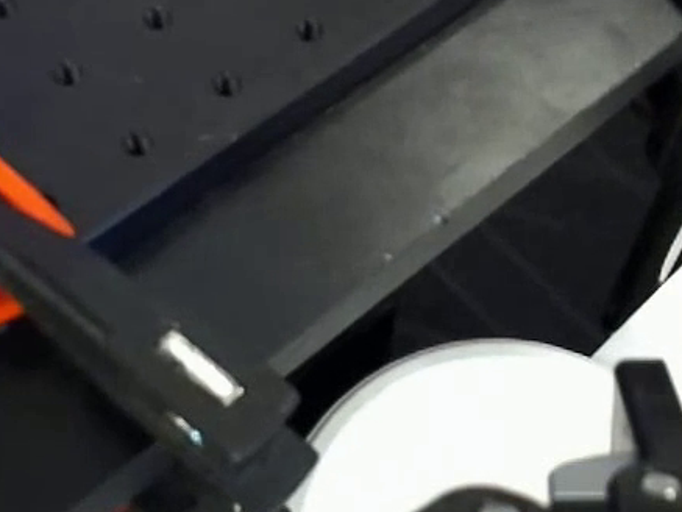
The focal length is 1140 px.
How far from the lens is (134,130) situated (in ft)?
0.876

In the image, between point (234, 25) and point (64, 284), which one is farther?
point (234, 25)

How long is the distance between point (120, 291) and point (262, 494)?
0.147 feet

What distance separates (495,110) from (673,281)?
172mm

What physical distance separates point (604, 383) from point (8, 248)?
23.0cm

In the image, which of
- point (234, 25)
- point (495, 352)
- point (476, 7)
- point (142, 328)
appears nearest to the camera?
point (142, 328)

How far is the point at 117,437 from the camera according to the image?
0.804ft

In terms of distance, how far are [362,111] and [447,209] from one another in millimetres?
34

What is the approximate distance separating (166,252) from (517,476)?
176 millimetres

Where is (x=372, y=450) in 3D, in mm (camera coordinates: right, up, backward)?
(11, -66, -385)

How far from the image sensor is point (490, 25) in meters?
0.301

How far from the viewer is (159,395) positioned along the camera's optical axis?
0.199 meters

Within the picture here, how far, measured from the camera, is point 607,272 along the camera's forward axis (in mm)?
1302

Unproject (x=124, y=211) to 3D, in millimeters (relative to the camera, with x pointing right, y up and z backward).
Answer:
(-46, 9, -257)

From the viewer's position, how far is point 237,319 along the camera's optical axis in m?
0.259

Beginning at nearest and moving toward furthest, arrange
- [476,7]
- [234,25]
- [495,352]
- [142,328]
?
[142,328], [234,25], [476,7], [495,352]

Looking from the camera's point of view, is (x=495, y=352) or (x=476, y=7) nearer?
(x=476, y=7)

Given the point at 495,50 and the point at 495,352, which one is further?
the point at 495,352

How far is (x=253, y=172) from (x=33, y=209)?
0.055 m

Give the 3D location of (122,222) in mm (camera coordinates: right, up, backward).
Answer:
(-47, 7, -258)

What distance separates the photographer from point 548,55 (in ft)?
0.978

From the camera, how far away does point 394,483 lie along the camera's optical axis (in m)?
0.386

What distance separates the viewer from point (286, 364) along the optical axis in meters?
0.261
